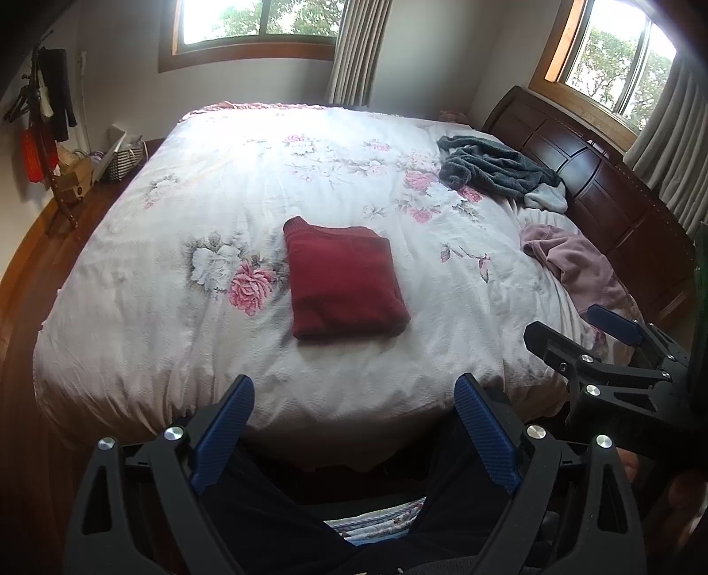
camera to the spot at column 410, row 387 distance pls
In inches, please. 18.6 inches
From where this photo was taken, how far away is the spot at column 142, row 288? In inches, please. 18.2 inches
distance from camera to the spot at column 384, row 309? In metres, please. 0.537 metres
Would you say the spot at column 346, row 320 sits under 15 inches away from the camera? No
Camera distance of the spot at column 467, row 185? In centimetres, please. 94.6 centimetres
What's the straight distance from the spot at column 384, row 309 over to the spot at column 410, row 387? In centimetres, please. 16.1 centimetres
